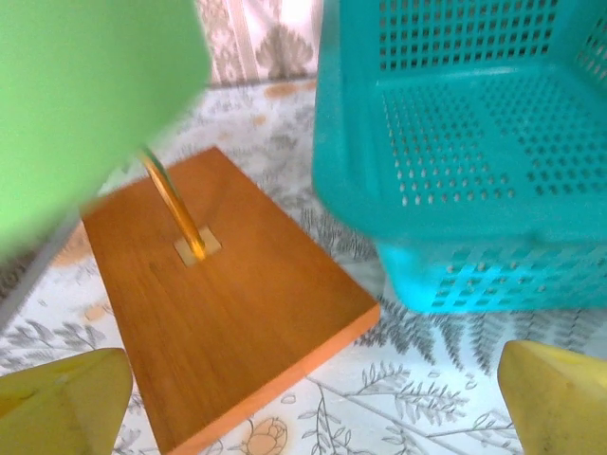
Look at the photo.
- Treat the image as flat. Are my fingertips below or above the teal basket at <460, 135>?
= below
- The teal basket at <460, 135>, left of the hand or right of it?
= right
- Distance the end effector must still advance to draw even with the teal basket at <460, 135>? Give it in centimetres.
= 24.6
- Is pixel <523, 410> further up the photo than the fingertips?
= no
